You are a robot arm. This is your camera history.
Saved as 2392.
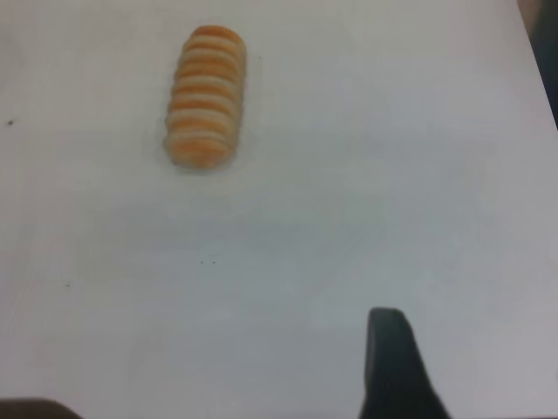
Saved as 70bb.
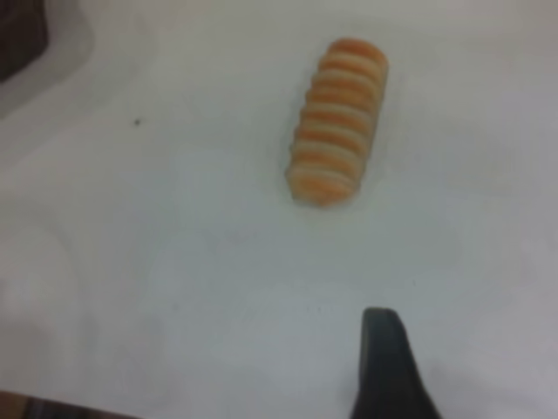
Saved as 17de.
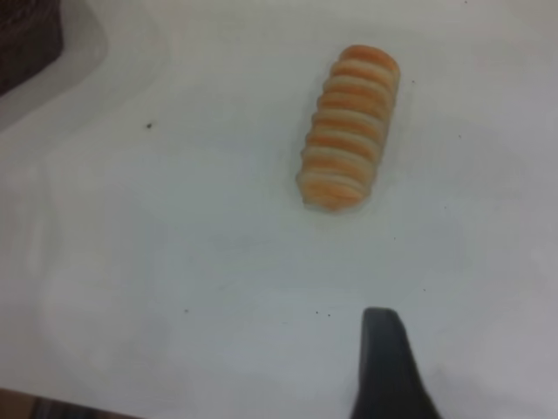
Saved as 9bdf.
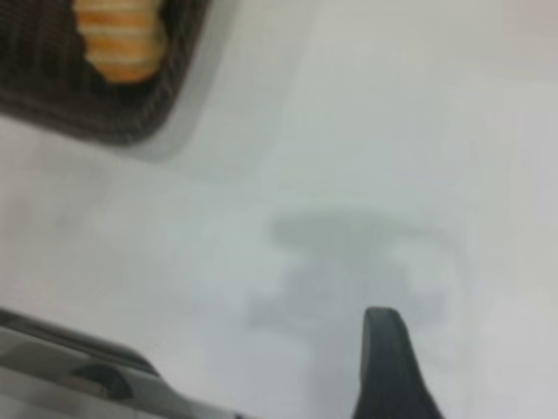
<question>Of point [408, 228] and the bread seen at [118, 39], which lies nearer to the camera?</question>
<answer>bread seen at [118, 39]</answer>
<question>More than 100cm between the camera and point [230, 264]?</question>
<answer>no</answer>
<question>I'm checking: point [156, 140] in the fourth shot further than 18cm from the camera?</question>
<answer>yes</answer>
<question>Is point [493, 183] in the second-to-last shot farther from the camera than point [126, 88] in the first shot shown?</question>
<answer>no</answer>
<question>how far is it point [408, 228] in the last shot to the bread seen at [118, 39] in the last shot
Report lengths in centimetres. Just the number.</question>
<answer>27.1</answer>
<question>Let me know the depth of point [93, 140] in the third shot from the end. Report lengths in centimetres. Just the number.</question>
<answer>48.4</answer>
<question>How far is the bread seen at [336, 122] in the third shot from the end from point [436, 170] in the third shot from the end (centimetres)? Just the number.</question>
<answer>9.9</answer>
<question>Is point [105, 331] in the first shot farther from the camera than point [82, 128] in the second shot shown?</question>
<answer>no</answer>
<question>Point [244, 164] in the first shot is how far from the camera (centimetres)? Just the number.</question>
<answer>48.3</answer>
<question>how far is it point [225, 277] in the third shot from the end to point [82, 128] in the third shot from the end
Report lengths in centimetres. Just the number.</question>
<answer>19.5</answer>
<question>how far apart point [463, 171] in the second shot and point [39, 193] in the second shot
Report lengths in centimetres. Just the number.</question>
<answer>36.8</answer>
